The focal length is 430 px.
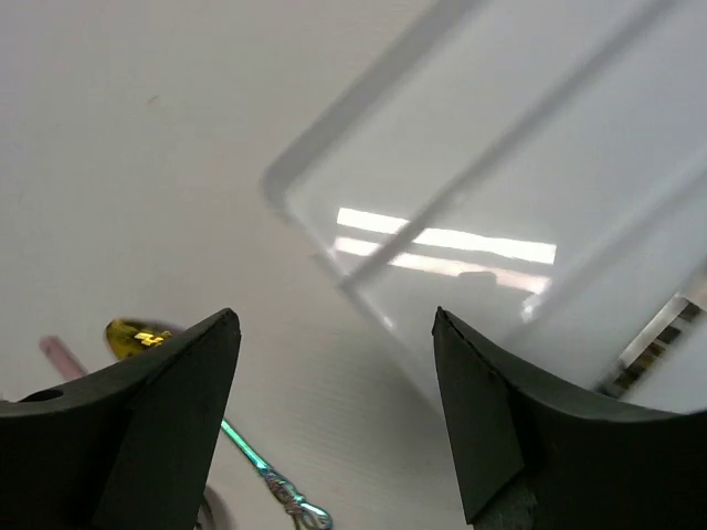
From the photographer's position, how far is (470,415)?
10.3 cm

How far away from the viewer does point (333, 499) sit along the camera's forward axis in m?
0.276

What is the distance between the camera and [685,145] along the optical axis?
8.95 inches

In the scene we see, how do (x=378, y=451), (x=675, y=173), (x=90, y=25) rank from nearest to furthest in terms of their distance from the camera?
1. (x=675, y=173)
2. (x=378, y=451)
3. (x=90, y=25)

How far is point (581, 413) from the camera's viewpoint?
6.4 cm

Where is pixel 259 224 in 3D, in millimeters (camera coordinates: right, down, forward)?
(-64, -32, 294)

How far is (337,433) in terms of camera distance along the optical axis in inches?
10.88

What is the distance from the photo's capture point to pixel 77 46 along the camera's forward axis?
13.23 inches

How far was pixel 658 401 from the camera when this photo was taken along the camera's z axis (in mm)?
226

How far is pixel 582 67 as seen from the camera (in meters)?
0.241

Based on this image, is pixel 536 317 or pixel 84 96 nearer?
pixel 536 317

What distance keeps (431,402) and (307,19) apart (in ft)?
0.858

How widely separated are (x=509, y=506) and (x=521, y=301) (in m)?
0.183

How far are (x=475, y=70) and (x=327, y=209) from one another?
0.122 metres

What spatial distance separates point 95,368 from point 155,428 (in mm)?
289

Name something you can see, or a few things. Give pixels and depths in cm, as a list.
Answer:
- patterned handle (652,348): 22.8 cm

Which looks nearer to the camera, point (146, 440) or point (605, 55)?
point (146, 440)

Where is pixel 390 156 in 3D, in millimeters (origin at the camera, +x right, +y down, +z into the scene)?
(23, -72, 269)
